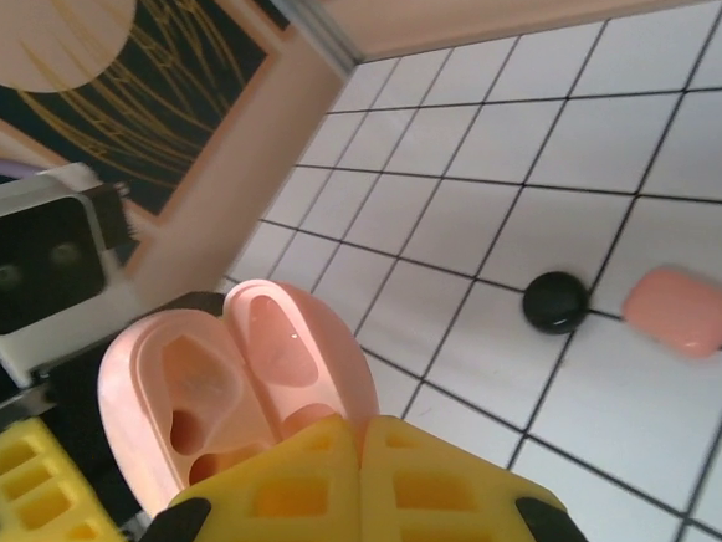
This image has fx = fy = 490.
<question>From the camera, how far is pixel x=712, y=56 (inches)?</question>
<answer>Depth: 15.5 inches.</answer>
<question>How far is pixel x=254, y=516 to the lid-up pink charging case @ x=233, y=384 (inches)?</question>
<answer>I'd say 1.3 inches.</answer>
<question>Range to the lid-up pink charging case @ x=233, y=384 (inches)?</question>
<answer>The depth is 3.5 inches.</answer>
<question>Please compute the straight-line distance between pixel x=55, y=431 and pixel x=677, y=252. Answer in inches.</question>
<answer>Around 14.6 inches, point to point.</answer>
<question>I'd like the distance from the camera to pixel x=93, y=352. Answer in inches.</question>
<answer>Depth: 6.9 inches.</answer>
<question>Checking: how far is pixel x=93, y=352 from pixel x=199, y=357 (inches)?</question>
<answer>Straight line: 4.4 inches.</answer>
